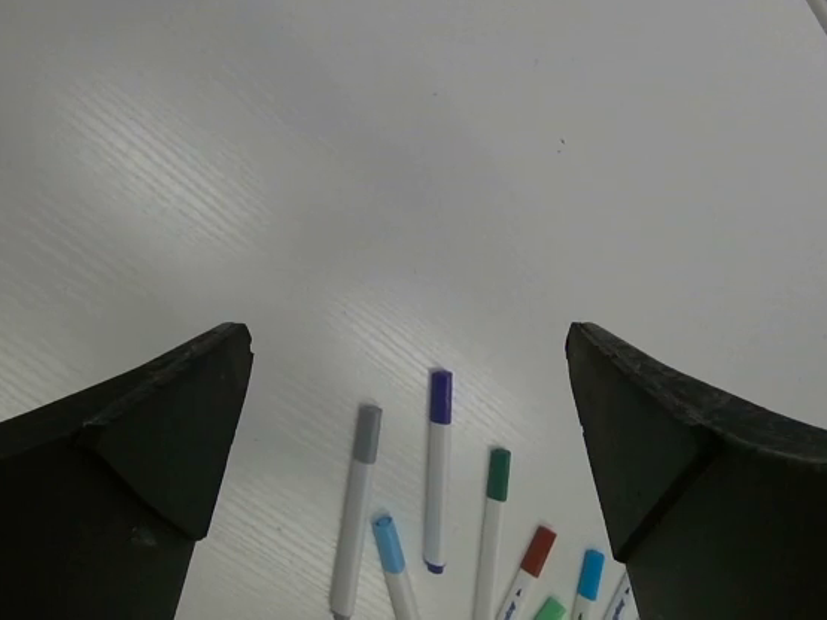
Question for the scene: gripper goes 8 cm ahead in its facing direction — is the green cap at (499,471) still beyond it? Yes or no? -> no
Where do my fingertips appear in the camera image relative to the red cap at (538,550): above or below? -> In the camera image, the fingertips are above the red cap at (538,550).
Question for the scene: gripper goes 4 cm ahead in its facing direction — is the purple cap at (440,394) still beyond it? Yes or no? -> yes
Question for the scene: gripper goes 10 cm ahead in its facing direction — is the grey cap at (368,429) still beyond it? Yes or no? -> no
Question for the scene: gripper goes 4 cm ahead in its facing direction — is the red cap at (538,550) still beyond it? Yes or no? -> no
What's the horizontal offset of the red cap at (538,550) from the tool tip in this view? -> For the red cap at (538,550): 7.7 cm right.
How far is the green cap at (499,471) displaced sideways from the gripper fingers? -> 5.0 cm right, more or less.
